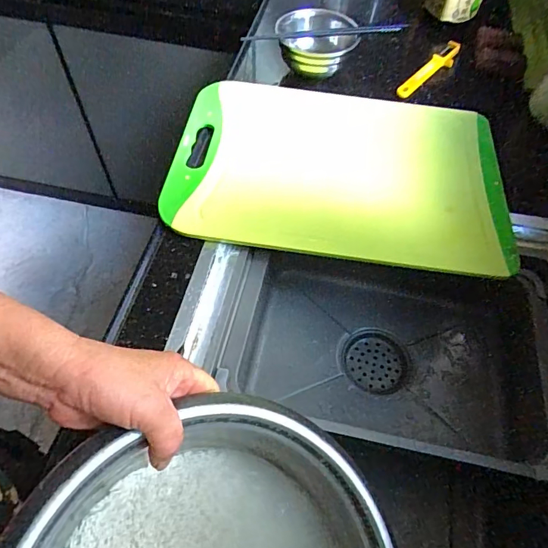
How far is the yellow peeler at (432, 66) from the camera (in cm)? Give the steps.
Endpoints: (398, 97), (461, 45)
Physical size ~ 13.1 cm
Size in the image = sqrt((461 - 398)**2 + (97 - 45)**2) = 82 px
Focal length ~ 430 px
Distance = focal length * physical size / size in the image = 430 * 13.1 / 82 = 68.7 cm
